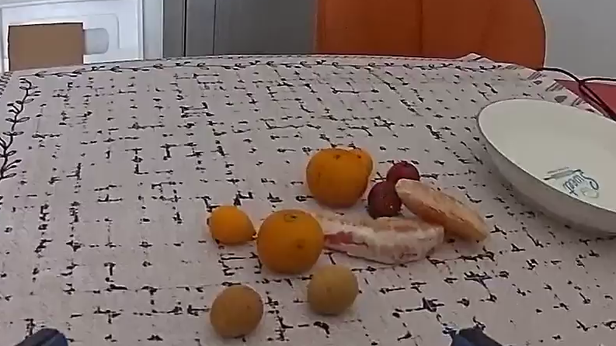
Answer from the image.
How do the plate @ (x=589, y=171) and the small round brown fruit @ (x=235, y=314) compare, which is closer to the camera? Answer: The small round brown fruit.
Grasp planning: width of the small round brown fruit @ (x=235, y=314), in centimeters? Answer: 2.8 cm.
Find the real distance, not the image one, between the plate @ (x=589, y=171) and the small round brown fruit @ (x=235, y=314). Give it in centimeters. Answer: 37.0 cm.
